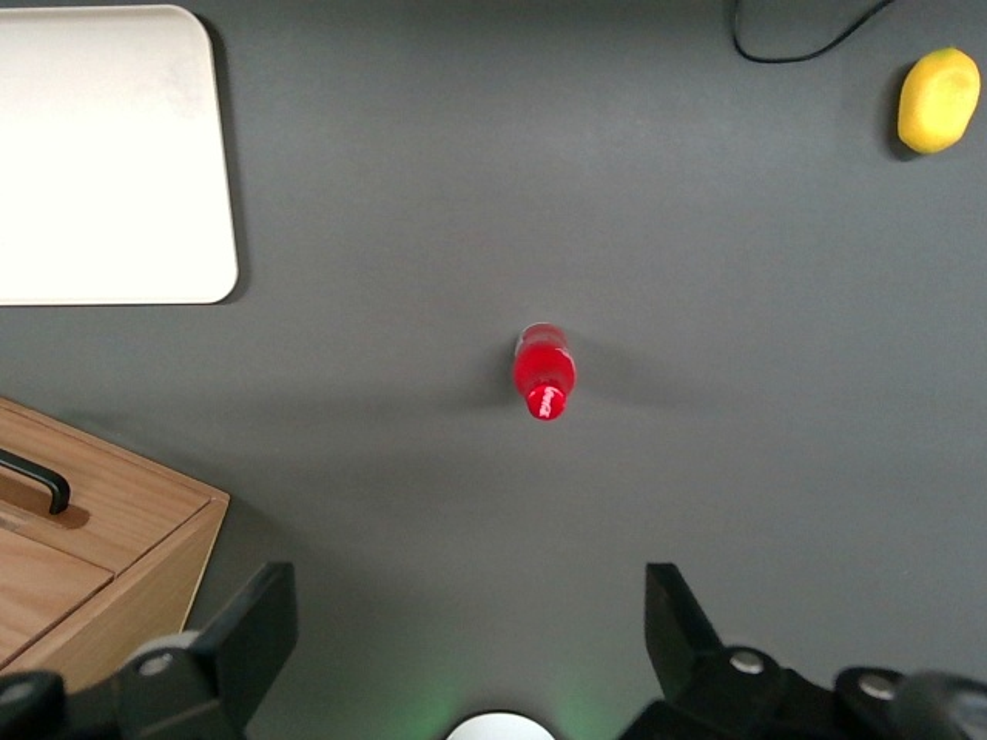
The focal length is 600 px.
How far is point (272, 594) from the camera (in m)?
0.129
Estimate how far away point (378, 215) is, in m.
0.580
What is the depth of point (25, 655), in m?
0.397
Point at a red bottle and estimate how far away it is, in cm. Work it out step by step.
Pixel: (543, 372)
Endpoints: (512, 372), (576, 372)
Size in the image = 576 - 512 = 64 px
True size ~ 5.1 cm
Distance = focal length * true size / size in the image = 600 * 5.1 / 64 = 47.8 cm
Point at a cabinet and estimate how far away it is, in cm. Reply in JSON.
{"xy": [107, 538], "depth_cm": 52.2}
